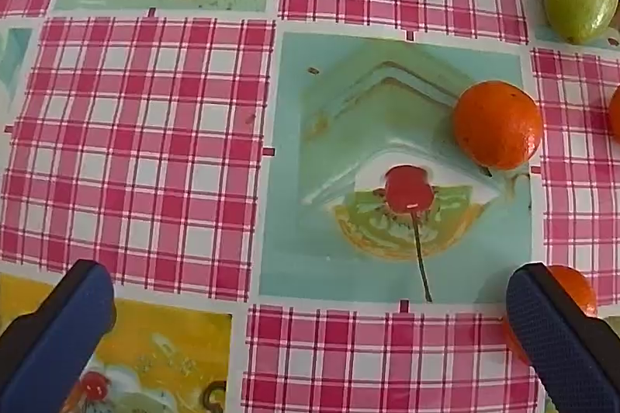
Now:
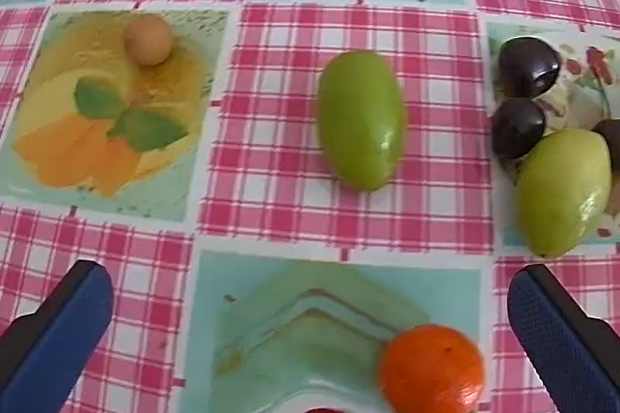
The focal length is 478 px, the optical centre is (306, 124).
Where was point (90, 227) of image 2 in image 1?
[171, 23]
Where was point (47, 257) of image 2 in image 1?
[126, 55]
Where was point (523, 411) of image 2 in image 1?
[567, 178]
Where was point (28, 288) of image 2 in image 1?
[104, 87]
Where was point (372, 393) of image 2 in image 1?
[445, 151]
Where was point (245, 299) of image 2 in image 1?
[327, 71]
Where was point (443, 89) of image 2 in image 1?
out of view
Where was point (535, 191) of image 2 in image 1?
out of view
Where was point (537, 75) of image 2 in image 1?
out of view
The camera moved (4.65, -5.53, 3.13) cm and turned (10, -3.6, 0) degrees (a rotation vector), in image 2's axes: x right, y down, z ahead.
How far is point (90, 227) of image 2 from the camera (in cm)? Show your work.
Match in image 1: (171, 23)
Lens distortion: too large to triangulate
Depth by eye ≈ 19.5 cm
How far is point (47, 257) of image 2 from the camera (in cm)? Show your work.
Match in image 1: (126, 55)
Lens distortion: too large to triangulate
Depth by eye ≈ 18.9 cm
